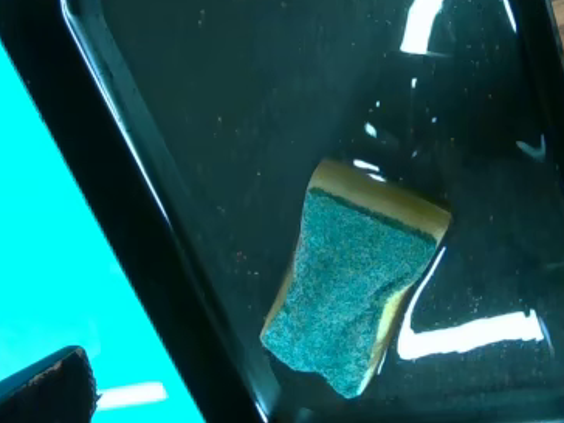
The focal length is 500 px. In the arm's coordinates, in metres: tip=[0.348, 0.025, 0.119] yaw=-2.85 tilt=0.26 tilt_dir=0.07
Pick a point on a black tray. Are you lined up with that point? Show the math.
Black tray: at (199, 87)
Spot straight below the gripper: (409, 171)
Error right in the picture ≈ -0.092 m
Error up in the picture ≈ 0.030 m
Picture right, in the arm's axes = (cos(yaw), sin(yaw)) = (cos(-2.85), sin(-2.85)) = (-0.958, -0.287)
Picture up, in the arm's axes = (-sin(yaw), cos(yaw)) = (0.287, -0.958)
Move = error right * picture right + error up * picture up = -0.092 * (-0.958, -0.287) + 0.030 * (0.287, -0.958) = (0.097, -0.002) m
Target = tip + move = (0.348, 0.025) + (0.097, -0.002) = (0.445, 0.023) m
Distance to move = sqrt(0.097^2 + (-0.002)^2) = 0.097 m
Lined up (within 0.02 m)? 0.097 >= 0.02, so no
